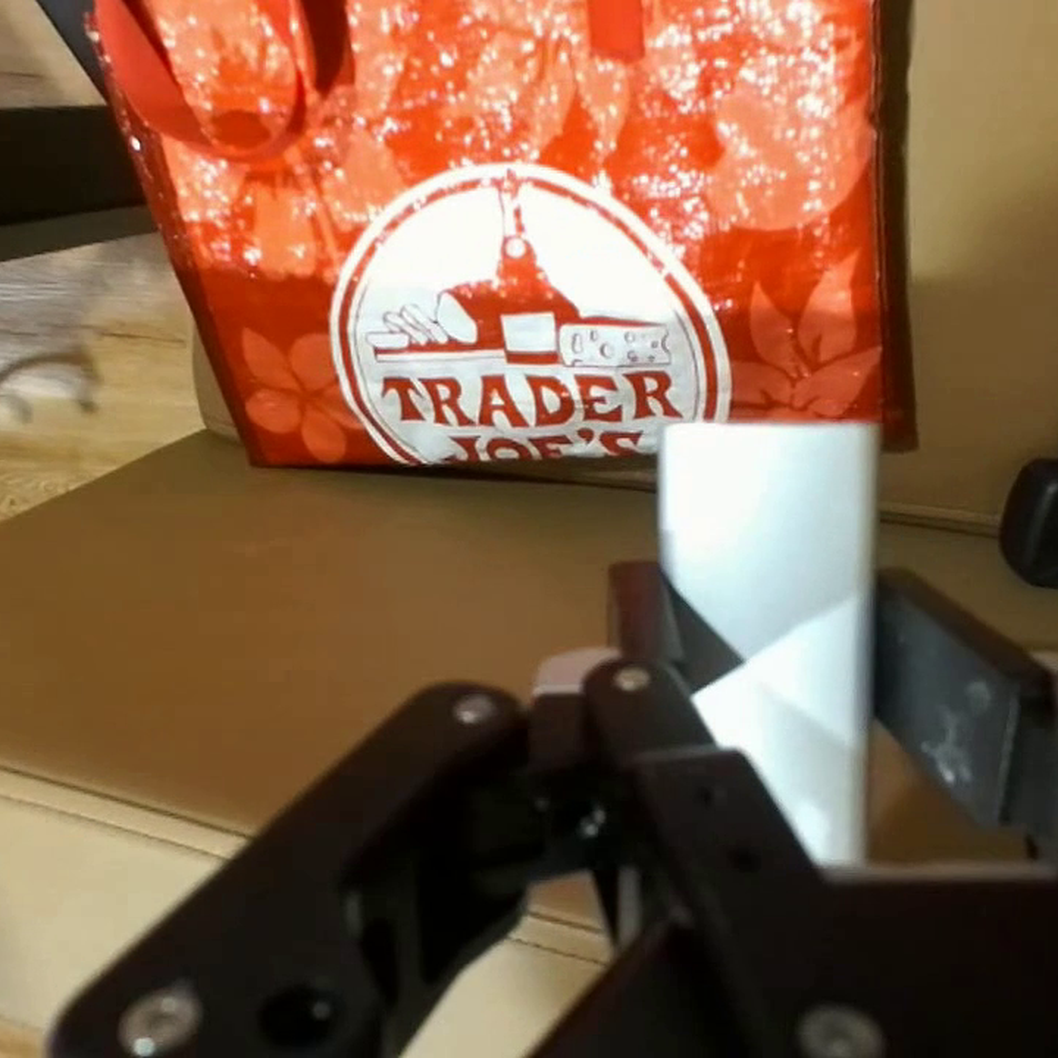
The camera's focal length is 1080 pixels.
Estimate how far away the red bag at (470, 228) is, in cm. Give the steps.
Real span: about 28.9 cm
Edge pixels: (166, 232), (899, 224)
Apparent span = sqrt((899 - 166)^2 + (232 - 224)^2) = 733 px
Distance = focal length * real span / apparent span = 1080 * 28.9 / 733 = 42.6 cm
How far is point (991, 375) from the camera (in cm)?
40.2
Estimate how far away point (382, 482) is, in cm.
49.3
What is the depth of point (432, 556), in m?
0.423
